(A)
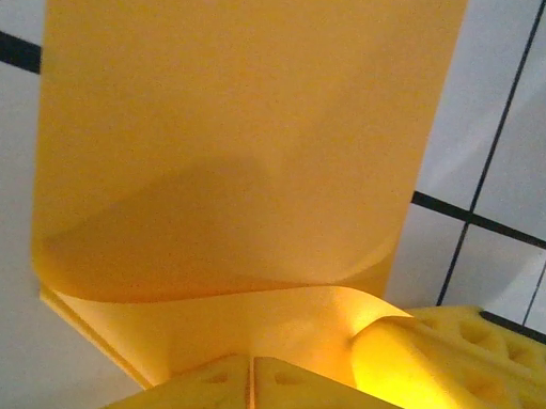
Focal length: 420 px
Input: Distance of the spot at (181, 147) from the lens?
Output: about 7.8 cm
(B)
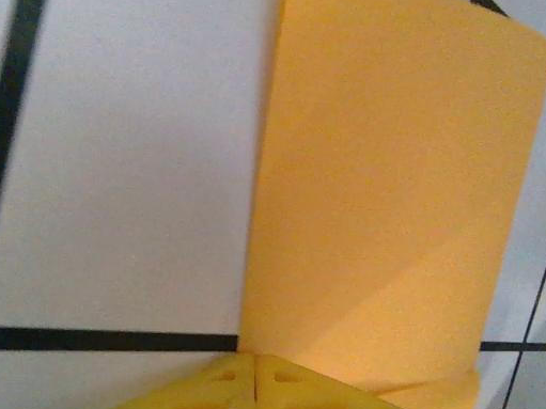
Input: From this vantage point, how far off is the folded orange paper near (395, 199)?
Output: about 11.0 cm
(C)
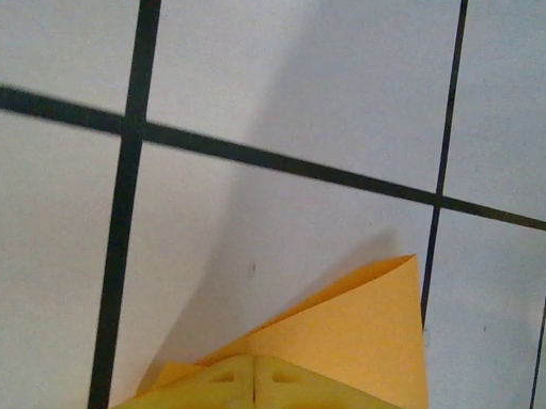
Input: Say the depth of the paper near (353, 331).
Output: about 11.2 cm
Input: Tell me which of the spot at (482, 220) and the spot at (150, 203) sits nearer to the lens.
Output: the spot at (150, 203)
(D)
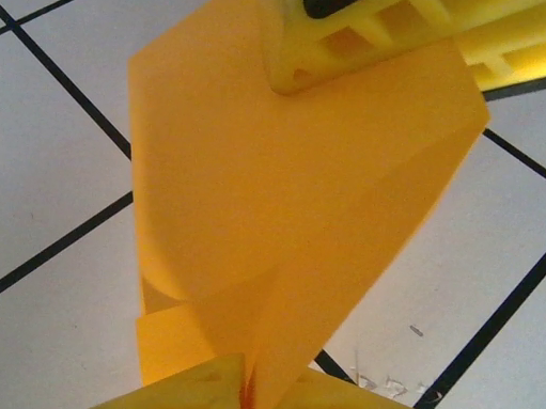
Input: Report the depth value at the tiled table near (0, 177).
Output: about 13.2 cm
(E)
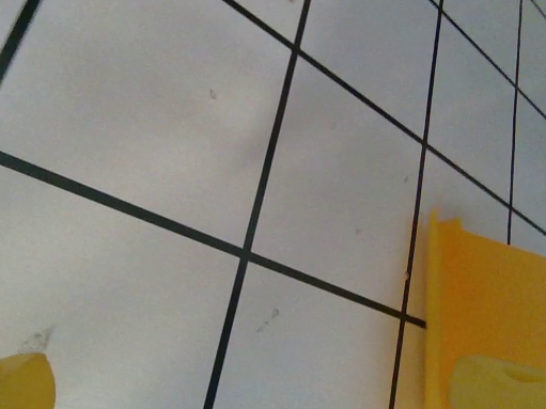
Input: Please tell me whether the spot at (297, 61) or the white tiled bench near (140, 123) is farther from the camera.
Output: the spot at (297, 61)
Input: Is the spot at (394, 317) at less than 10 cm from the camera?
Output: no
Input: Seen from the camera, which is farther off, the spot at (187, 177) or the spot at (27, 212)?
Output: the spot at (187, 177)
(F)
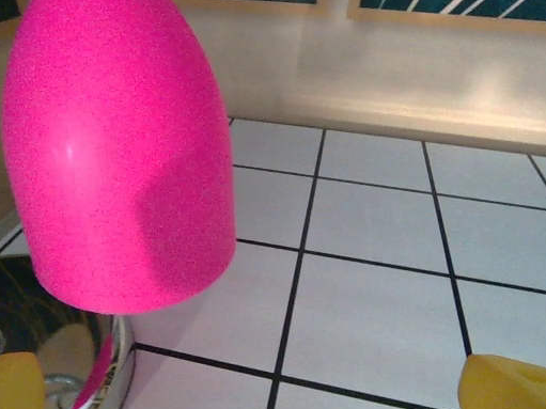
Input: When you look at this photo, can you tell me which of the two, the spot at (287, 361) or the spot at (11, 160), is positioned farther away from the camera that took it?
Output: the spot at (287, 361)
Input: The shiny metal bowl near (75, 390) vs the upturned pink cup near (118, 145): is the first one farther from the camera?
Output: yes
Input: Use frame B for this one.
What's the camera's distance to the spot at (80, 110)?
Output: about 6.4 cm
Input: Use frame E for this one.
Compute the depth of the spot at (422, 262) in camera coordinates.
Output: about 23.3 cm
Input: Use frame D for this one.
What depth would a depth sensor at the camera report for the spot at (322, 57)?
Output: about 8.6 cm
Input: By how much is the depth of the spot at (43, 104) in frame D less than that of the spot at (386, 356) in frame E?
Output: 5.6 cm
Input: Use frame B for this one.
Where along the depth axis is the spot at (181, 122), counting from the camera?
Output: about 7.4 cm
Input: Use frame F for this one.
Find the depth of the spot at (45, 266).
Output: about 13.9 cm
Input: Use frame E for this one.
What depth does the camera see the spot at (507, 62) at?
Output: about 33.3 cm
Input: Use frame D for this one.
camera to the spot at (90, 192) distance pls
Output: about 13.2 cm
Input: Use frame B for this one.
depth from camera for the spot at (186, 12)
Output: about 7.2 cm
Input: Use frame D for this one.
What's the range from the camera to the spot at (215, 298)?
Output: about 10.2 cm
